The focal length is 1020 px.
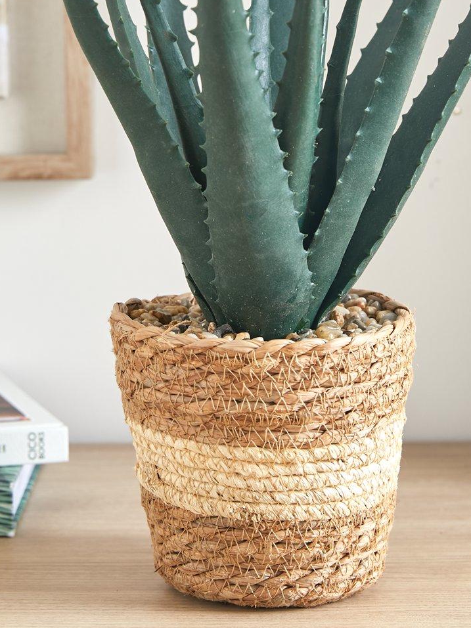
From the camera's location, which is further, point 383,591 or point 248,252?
point 383,591

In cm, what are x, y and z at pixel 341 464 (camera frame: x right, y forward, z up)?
(6, 60, -9)

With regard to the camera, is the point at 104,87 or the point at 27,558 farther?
the point at 27,558

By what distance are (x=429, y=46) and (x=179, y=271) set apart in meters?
0.30

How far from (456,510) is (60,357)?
0.38 metres

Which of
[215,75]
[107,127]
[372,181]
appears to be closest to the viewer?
[215,75]

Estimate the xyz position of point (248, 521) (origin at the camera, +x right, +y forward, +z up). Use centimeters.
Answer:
(1, 60, -12)

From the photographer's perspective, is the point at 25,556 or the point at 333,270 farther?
the point at 25,556

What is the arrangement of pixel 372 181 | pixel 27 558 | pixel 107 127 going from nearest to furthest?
1. pixel 372 181
2. pixel 27 558
3. pixel 107 127

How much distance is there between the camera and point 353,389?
1.93 feet

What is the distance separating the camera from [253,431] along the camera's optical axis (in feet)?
1.91

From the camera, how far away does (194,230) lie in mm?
587

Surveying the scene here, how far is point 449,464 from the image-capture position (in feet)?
2.87

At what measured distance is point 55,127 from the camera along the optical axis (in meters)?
0.89

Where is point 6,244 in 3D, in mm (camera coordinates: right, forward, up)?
(-206, 923, 63)

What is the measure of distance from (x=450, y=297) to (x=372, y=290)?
0.29 ft

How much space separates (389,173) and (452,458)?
36 centimetres

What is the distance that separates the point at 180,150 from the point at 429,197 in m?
0.39

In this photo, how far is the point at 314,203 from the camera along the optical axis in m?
0.62

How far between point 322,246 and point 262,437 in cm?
11

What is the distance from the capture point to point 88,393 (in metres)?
0.95

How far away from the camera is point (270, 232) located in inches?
21.1

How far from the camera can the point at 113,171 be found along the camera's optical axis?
35.6 inches
